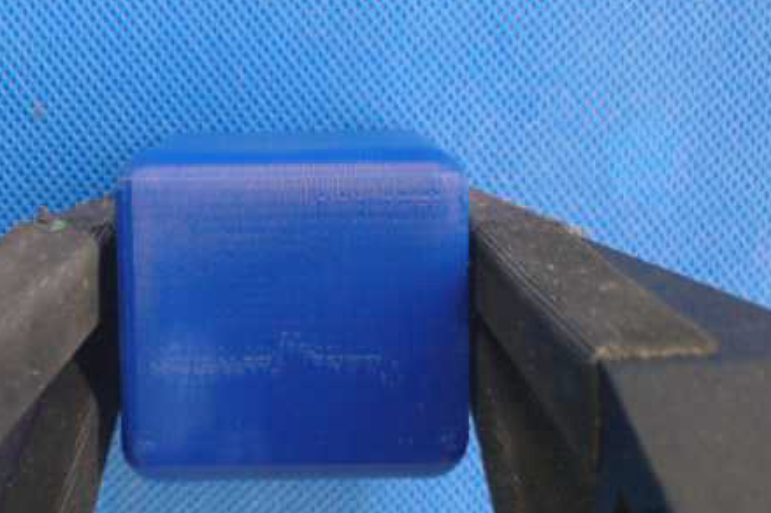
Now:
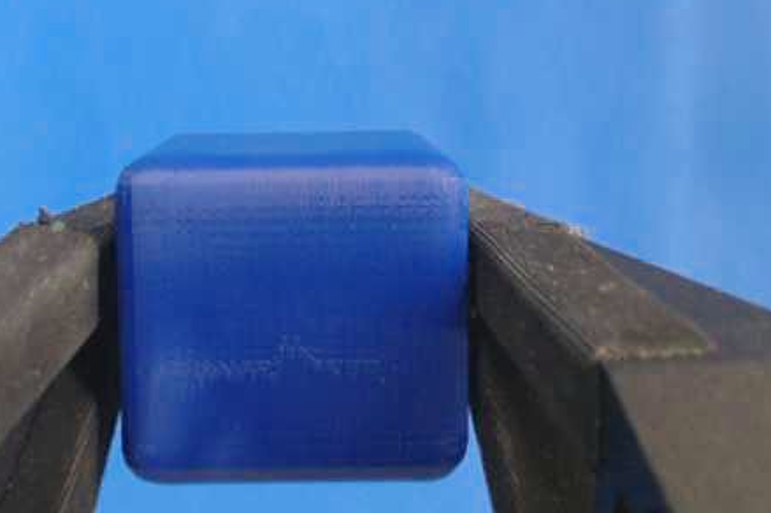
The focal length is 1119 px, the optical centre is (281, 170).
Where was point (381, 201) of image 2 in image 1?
moved
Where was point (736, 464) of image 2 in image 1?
on the gripper
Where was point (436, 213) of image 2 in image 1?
moved
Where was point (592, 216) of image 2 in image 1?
out of view
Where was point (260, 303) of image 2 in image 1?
moved
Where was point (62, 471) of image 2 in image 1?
on the gripper
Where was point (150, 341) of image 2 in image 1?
moved
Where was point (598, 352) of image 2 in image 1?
on the gripper
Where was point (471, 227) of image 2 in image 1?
on the gripper
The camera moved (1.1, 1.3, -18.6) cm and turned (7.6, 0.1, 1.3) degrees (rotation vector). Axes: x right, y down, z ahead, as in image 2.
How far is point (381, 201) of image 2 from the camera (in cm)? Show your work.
Same point in image 1: it moved, so can't triangulate
Estimated depth ~ 12.9 cm
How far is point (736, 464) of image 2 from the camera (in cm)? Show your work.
Same point in image 1: it moves with the camera, so can't triangulate
Estimated depth ~ 8.7 cm
